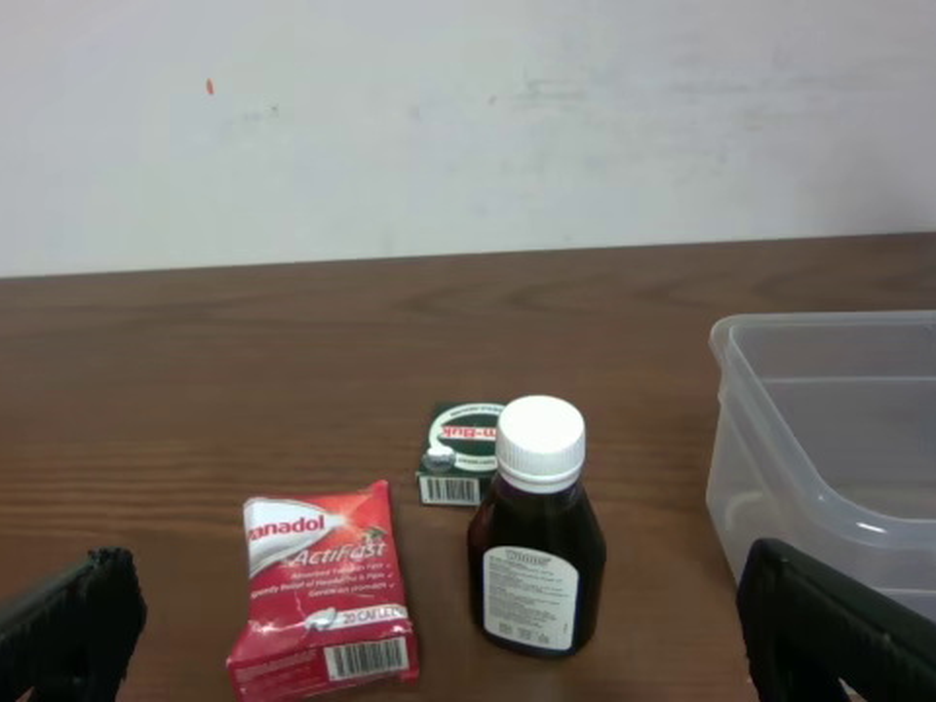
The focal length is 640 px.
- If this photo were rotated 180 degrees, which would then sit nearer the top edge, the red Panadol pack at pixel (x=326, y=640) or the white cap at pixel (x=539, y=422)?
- The red Panadol pack.
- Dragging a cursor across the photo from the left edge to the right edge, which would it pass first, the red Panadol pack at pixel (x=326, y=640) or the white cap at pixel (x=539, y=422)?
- The red Panadol pack.
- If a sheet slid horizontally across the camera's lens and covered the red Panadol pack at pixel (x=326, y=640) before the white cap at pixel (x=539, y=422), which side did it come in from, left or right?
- Left.
